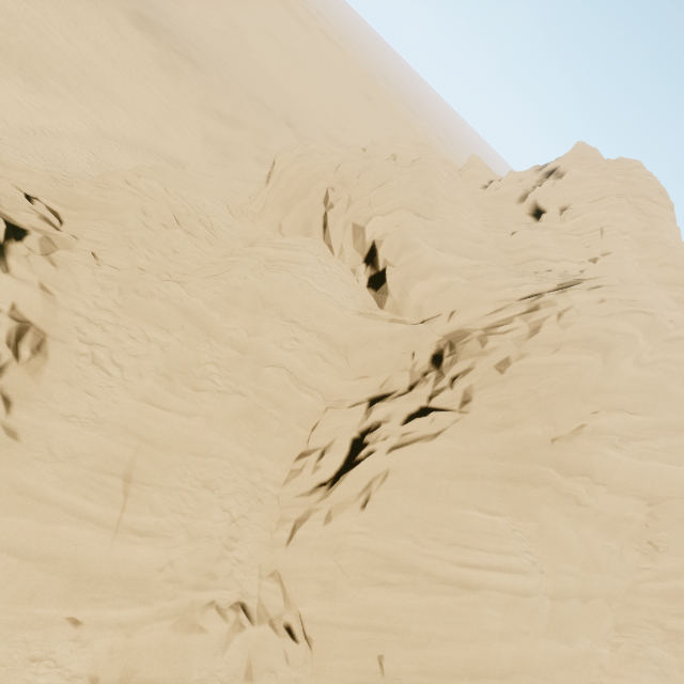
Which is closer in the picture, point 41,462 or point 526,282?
point 41,462

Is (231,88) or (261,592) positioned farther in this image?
(231,88)

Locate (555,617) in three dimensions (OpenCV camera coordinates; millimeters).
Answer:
(7028, 9072, 11273)

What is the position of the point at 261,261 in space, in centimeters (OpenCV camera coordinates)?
(-389, -389, 1647)

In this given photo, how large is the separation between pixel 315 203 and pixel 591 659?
24337 mm

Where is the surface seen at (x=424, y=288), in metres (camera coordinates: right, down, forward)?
(3.95, -2.57, 16.30)

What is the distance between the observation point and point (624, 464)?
13297 millimetres

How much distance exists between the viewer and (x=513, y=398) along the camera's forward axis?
12.3 metres

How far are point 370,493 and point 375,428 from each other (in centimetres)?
274

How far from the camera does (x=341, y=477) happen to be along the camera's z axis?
41.5 ft

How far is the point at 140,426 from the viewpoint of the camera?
34.8 feet

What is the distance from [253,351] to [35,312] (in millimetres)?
6747

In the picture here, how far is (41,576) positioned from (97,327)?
6699 mm

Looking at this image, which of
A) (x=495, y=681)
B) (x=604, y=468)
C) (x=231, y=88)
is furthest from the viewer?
(x=231, y=88)

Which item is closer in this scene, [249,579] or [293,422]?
[249,579]

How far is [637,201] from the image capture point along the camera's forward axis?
2109 centimetres

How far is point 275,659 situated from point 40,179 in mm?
23015

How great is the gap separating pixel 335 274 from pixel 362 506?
37.8 ft

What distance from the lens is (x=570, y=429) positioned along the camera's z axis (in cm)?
1327

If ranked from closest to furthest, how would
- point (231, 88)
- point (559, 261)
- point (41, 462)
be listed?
1. point (41, 462)
2. point (559, 261)
3. point (231, 88)

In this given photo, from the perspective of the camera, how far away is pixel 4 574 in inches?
305

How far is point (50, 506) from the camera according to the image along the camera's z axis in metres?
8.26

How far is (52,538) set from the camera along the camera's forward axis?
829 centimetres
